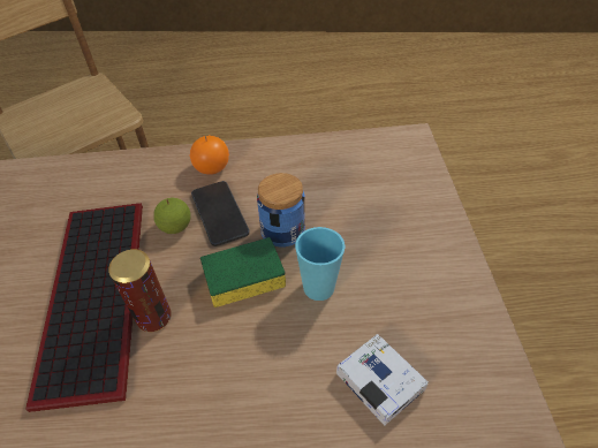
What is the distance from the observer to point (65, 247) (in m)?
0.761

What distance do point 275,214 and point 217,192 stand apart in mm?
183

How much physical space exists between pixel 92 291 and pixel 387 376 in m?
0.443

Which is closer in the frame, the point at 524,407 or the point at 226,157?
the point at 524,407

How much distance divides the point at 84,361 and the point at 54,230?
28.9cm

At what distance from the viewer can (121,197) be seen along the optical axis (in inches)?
33.73

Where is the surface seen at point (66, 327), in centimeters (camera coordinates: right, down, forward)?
(-33.9, 15.1, 65.7)

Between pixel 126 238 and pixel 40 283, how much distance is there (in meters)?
0.153

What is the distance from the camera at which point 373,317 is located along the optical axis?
687mm

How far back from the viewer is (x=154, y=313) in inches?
25.16

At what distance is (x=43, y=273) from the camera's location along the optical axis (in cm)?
74.2

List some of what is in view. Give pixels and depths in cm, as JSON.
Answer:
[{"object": "jar", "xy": [281, 209], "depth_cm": 70.4}, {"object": "box", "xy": [381, 379], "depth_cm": 59.8}, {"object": "sponge", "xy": [243, 272], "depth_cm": 69.5}, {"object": "keyboard", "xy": [86, 314], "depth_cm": 67.4}]

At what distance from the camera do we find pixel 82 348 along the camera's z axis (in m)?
0.638

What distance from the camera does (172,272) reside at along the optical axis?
0.742 meters

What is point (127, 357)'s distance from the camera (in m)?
0.632

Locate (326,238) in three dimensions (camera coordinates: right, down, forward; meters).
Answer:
(0.036, 0.022, 0.676)
